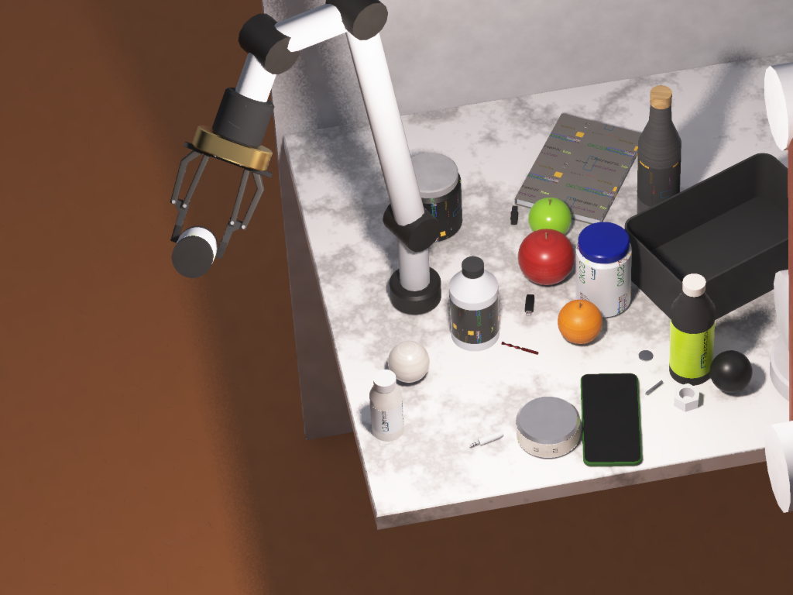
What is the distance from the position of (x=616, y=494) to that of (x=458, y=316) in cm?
83.4

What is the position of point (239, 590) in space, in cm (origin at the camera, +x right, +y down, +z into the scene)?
(-24.5, 45.8, 472.1)

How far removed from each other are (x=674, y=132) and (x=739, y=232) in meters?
0.19

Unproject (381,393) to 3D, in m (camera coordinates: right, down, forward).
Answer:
(-0.020, 0.125, 3.961)

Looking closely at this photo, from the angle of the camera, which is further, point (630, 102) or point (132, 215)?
point (132, 215)

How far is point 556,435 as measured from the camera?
13.013 feet

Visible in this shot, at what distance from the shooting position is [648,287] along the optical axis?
13.669 ft

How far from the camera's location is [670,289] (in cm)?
411.1

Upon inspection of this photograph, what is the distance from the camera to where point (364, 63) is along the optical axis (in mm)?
3819

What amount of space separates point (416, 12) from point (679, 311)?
0.65m

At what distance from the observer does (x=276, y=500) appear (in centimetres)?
484.4

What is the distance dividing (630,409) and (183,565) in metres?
1.02

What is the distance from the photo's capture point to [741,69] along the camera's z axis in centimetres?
449.8

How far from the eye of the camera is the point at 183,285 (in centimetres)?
518.8

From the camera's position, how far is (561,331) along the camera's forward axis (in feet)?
13.48

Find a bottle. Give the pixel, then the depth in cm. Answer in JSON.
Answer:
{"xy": [474, 307], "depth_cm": 406.2}

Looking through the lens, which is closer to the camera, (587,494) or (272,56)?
(272,56)

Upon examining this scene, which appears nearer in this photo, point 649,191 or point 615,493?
point 649,191
